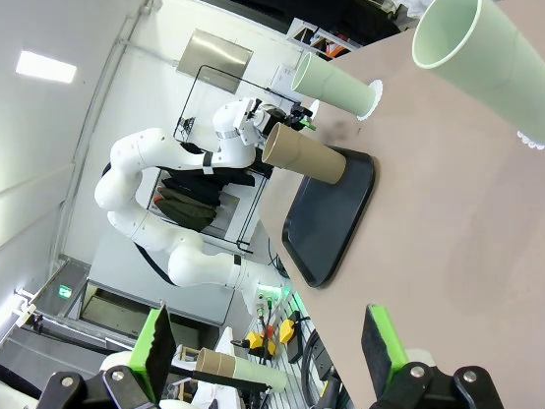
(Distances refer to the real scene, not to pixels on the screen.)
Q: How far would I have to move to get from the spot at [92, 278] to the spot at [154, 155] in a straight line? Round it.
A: 399 cm
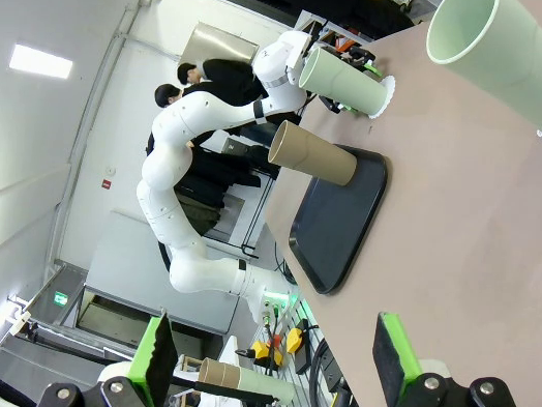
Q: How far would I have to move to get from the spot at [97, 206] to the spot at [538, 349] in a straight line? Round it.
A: 488 cm
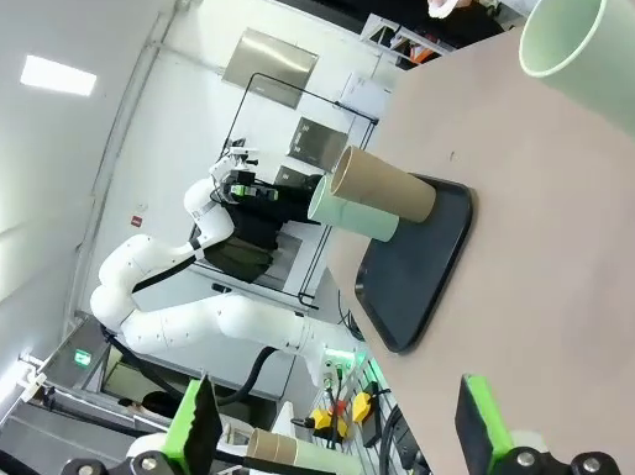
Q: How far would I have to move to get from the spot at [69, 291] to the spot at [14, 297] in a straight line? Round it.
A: 130 cm
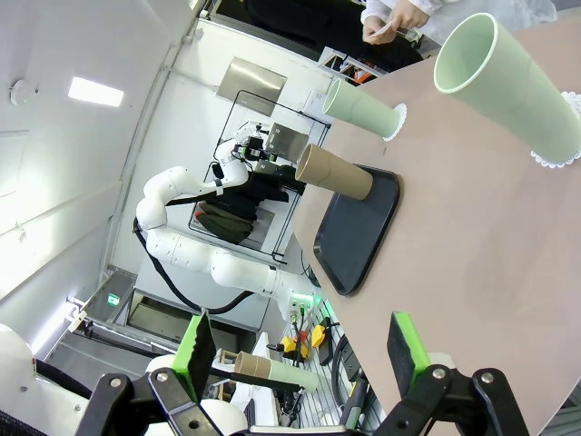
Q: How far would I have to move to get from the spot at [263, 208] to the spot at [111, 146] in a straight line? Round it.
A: 217 cm
